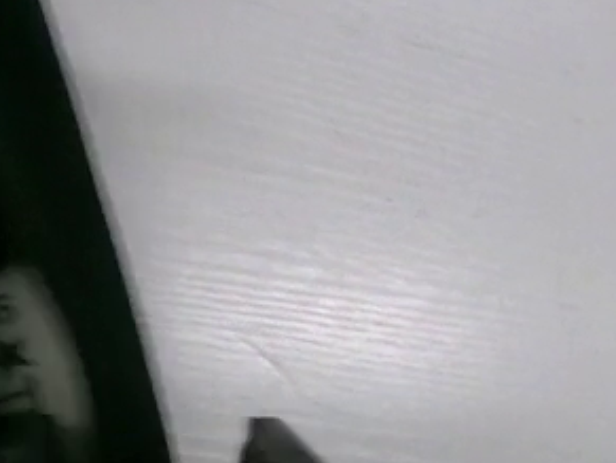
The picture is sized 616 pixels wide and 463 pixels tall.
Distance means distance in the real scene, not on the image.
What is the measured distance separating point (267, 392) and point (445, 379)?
0.157 ft

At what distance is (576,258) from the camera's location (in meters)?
0.236

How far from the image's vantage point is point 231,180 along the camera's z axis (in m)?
0.205

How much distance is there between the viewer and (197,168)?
0.663ft

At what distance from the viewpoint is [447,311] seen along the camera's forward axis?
0.721 feet

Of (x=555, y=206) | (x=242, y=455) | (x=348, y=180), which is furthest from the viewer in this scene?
(x=555, y=206)

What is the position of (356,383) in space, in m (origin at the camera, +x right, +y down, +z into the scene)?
(0.012, 0.038, 0.208)

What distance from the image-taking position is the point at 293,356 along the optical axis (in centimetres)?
20.3

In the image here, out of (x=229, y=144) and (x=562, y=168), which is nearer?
(x=229, y=144)

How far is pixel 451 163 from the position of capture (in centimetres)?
22.7

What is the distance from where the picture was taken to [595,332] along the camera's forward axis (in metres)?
0.235

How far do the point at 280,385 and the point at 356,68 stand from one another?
83mm

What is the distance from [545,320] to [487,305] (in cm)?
1.7

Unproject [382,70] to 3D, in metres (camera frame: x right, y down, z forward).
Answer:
(0.018, -0.040, 0.224)

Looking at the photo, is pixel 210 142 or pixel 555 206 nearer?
pixel 210 142

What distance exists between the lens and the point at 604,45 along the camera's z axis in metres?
0.250

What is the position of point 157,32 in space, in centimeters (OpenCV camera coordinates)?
(-3.7, -4.8, 20.4)

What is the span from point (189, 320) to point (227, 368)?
1.5cm

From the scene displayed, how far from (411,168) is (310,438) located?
0.243ft

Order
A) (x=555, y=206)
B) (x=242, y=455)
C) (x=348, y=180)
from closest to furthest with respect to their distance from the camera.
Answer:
(x=242, y=455)
(x=348, y=180)
(x=555, y=206)

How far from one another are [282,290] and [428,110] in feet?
0.204

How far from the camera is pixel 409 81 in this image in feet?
0.742

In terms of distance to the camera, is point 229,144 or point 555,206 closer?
point 229,144
